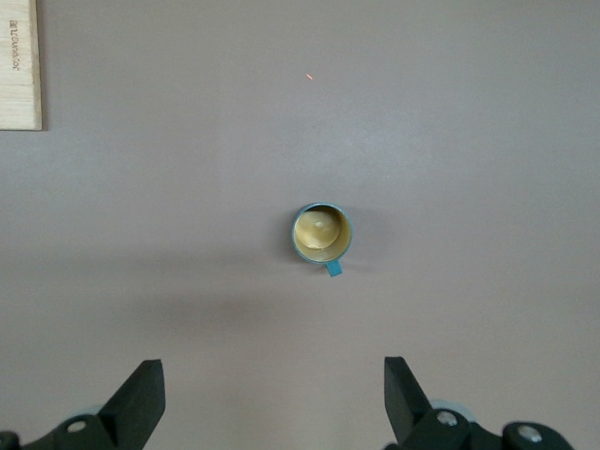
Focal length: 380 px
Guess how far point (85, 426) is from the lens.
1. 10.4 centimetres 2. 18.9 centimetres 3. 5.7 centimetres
1
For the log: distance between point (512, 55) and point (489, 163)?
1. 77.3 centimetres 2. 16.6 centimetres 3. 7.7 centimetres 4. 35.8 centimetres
2
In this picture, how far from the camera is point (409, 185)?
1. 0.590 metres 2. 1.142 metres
1
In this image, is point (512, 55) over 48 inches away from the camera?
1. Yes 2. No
2
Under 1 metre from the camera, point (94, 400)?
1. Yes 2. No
1
